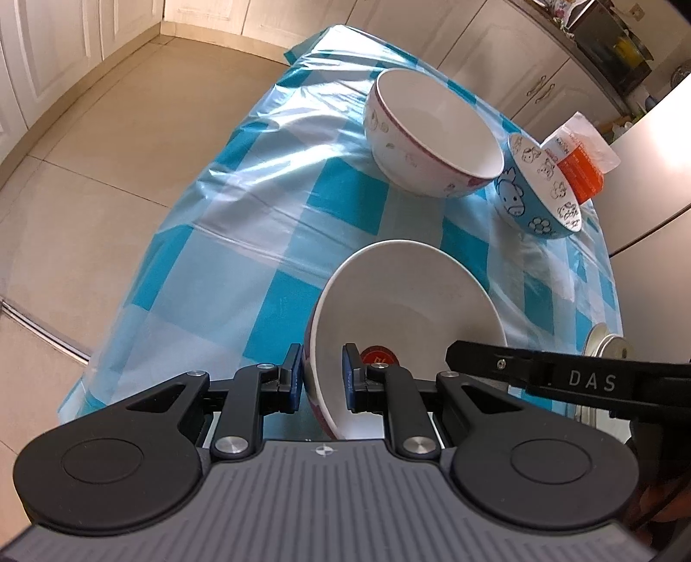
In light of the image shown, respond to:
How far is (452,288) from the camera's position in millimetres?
168

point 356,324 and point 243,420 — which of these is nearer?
point 243,420

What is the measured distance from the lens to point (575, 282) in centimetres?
31.9

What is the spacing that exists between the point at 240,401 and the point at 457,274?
5.13 inches

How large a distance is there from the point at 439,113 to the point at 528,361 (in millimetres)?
236

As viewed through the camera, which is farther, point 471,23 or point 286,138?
point 471,23

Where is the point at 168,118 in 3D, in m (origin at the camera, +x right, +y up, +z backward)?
(-0.516, 0.504, -0.848)

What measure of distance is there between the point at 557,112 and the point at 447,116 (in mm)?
1213

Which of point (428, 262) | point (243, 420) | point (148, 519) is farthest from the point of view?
point (428, 262)

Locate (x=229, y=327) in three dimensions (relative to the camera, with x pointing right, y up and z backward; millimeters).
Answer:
(-54, -27, -166)

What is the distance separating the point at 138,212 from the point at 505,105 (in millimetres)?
1358

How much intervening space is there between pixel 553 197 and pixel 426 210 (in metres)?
0.186

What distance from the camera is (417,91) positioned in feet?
0.802

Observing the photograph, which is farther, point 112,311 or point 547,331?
point 112,311

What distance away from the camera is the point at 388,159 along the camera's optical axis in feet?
0.707

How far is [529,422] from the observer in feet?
0.198

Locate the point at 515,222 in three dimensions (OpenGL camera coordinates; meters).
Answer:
(0.178, 0.052, -0.271)

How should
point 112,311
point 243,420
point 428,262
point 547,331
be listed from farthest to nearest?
1. point 112,311
2. point 547,331
3. point 428,262
4. point 243,420

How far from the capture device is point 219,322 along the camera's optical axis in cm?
16.5

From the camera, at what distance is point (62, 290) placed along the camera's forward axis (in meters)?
0.570

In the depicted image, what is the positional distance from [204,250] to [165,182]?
2.431 ft

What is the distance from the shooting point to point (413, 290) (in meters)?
0.172

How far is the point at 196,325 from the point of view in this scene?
0.160m
